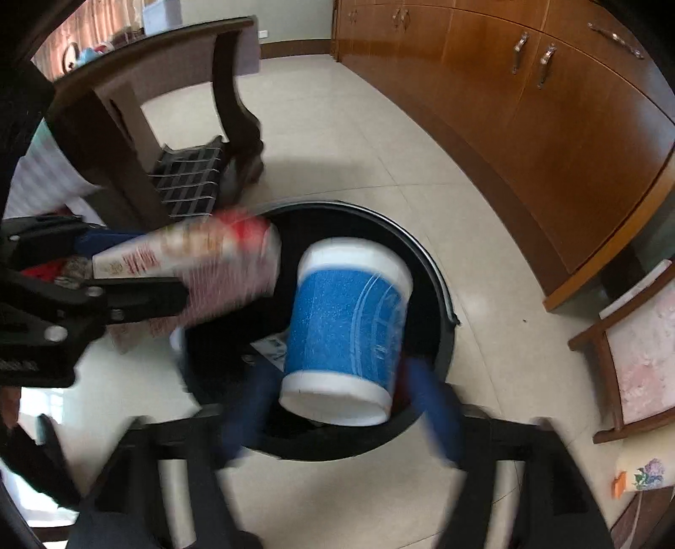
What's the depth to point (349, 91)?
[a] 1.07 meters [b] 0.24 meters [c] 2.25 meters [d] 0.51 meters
a
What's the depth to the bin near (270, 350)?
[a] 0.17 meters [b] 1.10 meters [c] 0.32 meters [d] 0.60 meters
c
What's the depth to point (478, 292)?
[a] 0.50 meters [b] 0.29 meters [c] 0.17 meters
a
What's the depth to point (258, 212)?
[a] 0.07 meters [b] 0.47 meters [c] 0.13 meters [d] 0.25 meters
d
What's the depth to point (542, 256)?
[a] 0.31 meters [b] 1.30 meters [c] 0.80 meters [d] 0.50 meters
d
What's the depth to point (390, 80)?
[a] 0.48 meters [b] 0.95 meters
b
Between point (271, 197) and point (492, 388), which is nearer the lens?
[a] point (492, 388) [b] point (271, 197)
a
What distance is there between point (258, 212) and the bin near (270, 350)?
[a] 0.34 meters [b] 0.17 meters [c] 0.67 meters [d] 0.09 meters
b
